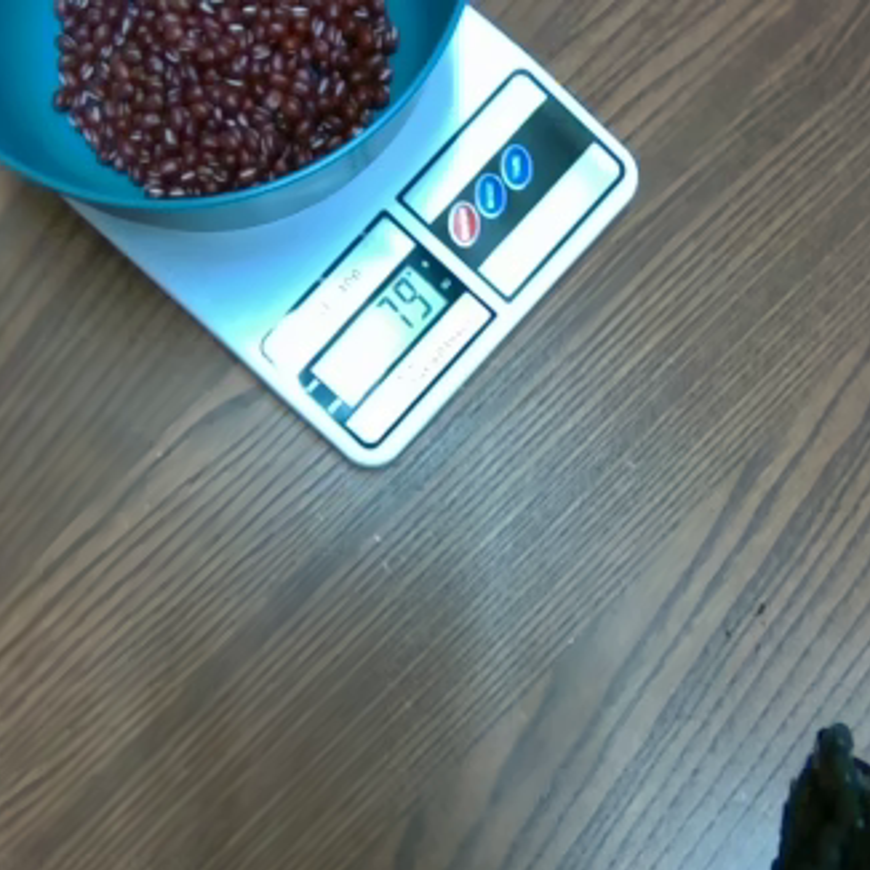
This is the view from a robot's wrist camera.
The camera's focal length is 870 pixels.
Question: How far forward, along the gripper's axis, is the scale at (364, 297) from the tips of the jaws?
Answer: About 238 millimeters, forward only.

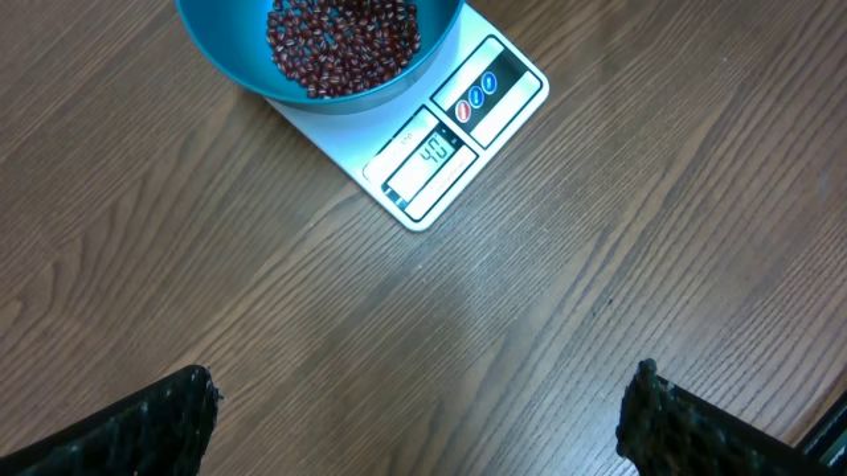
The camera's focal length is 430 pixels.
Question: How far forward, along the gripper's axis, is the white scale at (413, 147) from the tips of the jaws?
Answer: About 238 millimeters, forward only.

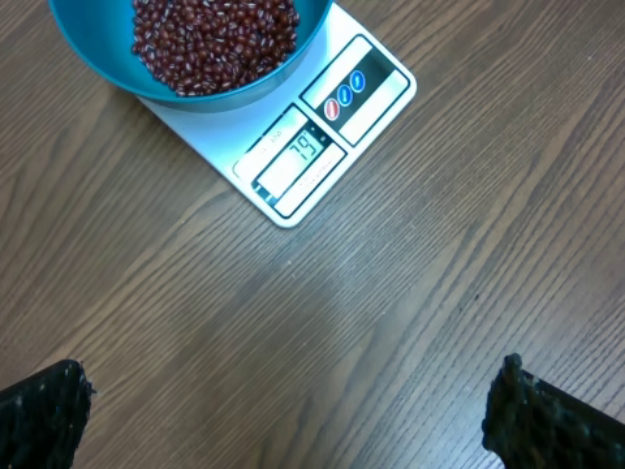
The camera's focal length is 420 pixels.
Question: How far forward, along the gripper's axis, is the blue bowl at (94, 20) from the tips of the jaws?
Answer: About 226 millimeters, forward only.

